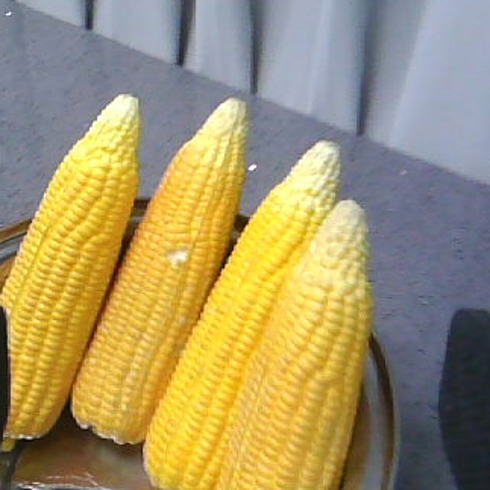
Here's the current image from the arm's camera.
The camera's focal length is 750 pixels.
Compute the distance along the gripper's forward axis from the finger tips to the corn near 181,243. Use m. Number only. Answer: 0.227
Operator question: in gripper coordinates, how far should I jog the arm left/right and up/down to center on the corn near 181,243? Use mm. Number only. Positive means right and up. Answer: (-23, -91)
